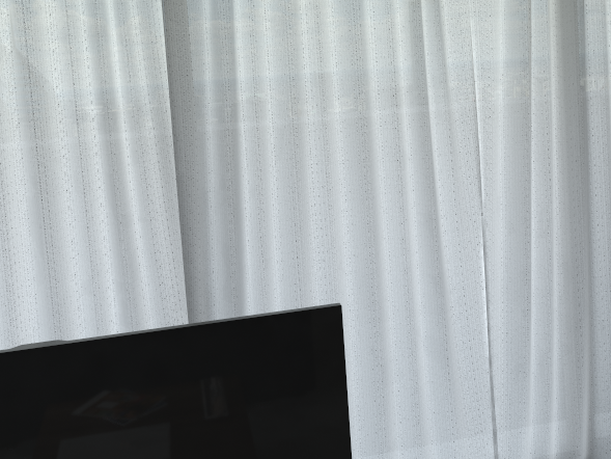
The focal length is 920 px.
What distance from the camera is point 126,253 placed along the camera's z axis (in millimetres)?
3238

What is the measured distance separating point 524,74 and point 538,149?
0.32 metres

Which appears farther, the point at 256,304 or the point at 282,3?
the point at 256,304

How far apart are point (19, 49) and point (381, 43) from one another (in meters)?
1.23

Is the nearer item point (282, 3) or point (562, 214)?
point (282, 3)

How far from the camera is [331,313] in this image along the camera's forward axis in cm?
201

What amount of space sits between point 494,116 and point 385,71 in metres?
0.46

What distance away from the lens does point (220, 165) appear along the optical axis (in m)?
3.23

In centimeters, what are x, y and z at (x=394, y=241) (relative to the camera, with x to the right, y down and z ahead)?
(33, 4, 342)

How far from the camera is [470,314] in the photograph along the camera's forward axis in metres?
3.52

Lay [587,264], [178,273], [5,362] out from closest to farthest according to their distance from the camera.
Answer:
[5,362] → [178,273] → [587,264]

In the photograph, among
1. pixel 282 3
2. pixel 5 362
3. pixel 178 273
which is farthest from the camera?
pixel 178 273

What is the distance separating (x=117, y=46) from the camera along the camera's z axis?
3.15m

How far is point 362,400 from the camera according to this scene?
11.6ft

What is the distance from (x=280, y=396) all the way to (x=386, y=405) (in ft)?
5.06

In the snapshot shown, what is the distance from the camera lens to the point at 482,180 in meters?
3.41

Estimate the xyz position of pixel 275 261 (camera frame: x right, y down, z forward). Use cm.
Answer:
(-11, 11, 339)

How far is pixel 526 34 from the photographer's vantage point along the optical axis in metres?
3.26

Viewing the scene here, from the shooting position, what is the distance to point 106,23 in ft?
10.1

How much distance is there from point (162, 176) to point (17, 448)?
4.70ft

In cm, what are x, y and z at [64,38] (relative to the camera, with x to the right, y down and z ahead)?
(-80, -64, 309)

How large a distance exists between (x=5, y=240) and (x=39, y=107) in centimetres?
46

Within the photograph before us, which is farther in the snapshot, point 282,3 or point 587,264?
point 587,264
